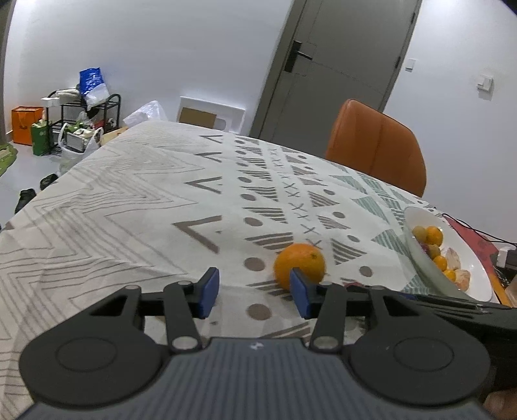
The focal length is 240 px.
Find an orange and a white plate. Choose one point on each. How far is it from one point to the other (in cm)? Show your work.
Orange: at (306, 257), depth ≈ 17.5 cm
White plate: at (453, 239), depth ≈ 32.2 cm
Gap in the image plane ≈ 31.7 cm
Depth gap = 32.2 - 17.5 = 14.7 cm
Total distance = √(gap in the image plane² + depth gap²) = √(31.7² + 14.7²) = 34.9 cm
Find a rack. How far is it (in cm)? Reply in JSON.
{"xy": [113, 101], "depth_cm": 135.3}
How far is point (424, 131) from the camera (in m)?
1.084
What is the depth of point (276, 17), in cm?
114.0
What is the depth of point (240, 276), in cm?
18.4
